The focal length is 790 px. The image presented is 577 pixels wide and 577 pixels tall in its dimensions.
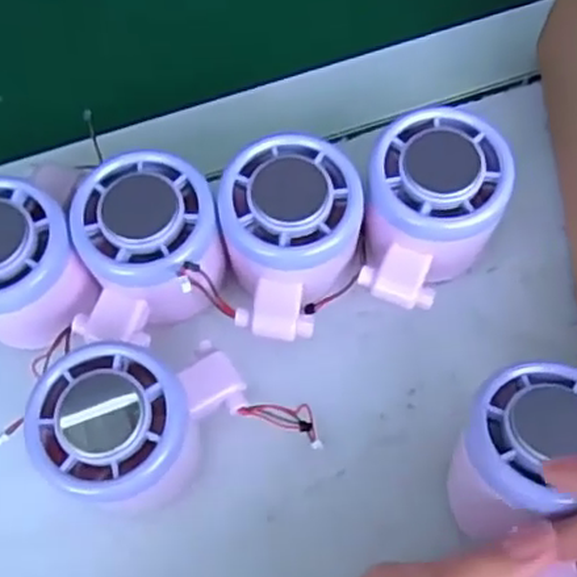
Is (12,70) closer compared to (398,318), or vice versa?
(398,318)

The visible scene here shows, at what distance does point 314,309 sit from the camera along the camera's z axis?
1.109 feet

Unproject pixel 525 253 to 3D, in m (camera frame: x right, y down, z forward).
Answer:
(0.104, -0.016, 0.347)

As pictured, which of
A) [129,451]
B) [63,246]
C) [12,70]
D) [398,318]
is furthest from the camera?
[12,70]

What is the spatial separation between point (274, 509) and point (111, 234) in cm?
12.4

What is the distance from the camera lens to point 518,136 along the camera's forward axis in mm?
370

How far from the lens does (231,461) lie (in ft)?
1.048

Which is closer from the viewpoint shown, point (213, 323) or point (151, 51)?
point (213, 323)

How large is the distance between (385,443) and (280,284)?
0.076 meters

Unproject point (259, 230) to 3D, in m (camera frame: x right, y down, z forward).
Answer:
(-0.011, -0.022, 0.302)

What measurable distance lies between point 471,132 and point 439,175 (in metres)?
0.023

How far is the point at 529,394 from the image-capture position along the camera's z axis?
0.266 meters

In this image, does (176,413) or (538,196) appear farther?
(538,196)

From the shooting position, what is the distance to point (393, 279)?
0.311m

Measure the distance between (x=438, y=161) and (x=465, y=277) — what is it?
6.2 centimetres

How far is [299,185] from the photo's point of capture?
30.4 cm

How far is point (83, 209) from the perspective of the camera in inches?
12.07

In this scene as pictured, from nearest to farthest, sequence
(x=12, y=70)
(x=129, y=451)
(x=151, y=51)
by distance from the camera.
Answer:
(x=129, y=451) → (x=12, y=70) → (x=151, y=51)

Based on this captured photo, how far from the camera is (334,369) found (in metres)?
0.335

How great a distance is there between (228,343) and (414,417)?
84 mm

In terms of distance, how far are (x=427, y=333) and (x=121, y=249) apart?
0.434 feet

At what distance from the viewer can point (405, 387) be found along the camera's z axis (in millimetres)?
329

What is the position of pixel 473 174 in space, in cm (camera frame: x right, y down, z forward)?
(7.1, -4.4, 30.3)
